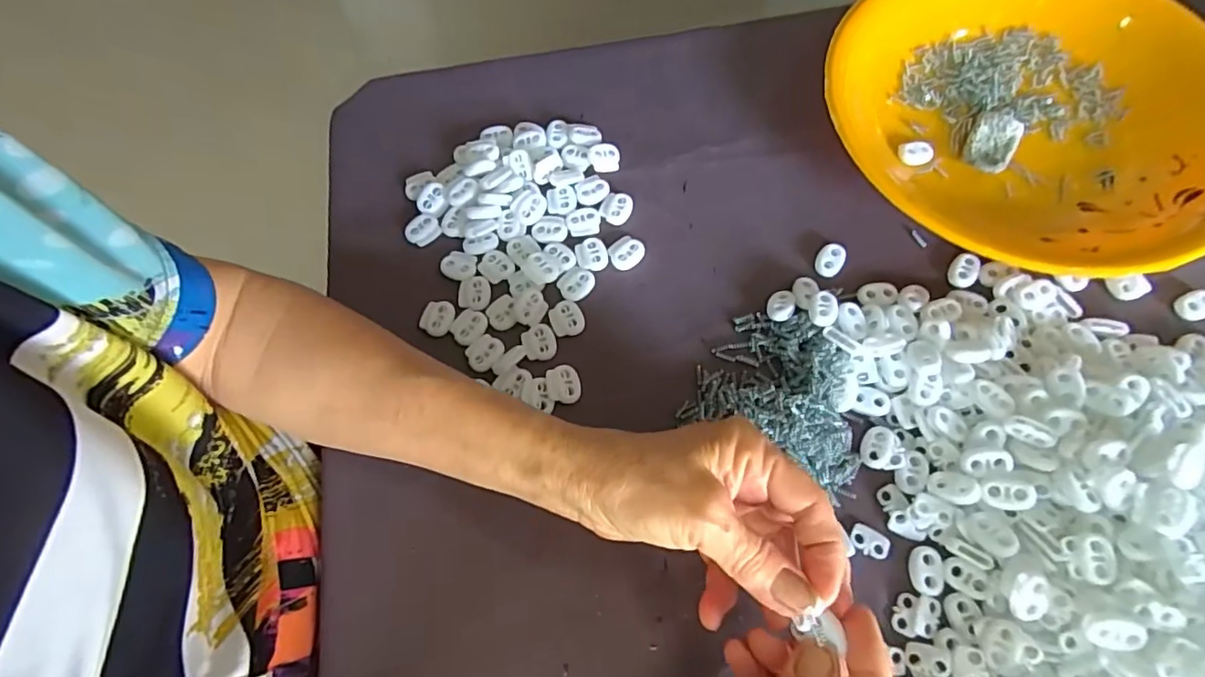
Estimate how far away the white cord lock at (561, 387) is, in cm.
31.8
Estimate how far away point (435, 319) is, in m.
0.334
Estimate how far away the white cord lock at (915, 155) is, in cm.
35.9
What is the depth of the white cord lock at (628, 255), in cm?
35.1
